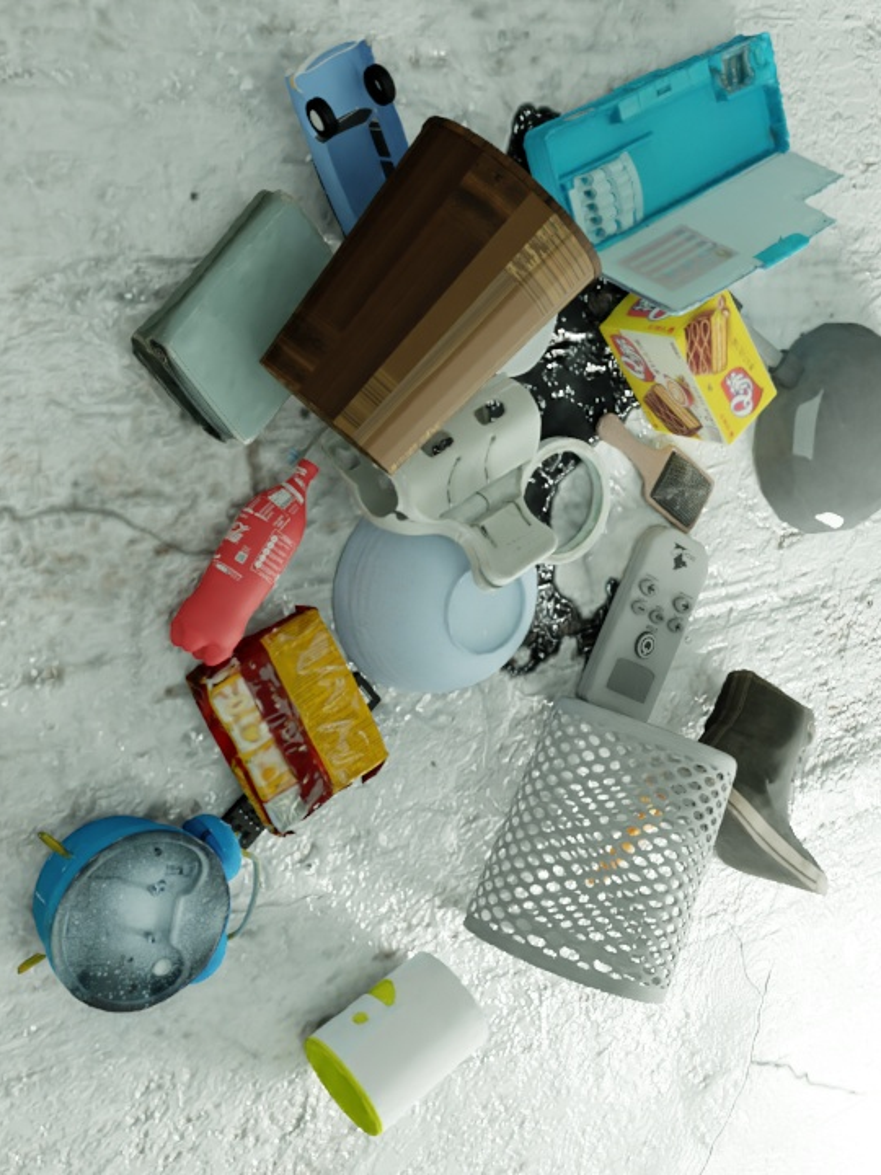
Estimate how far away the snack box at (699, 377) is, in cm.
108.7
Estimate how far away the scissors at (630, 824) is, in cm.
121.9
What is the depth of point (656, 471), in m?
1.131
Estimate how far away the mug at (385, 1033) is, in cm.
106.3
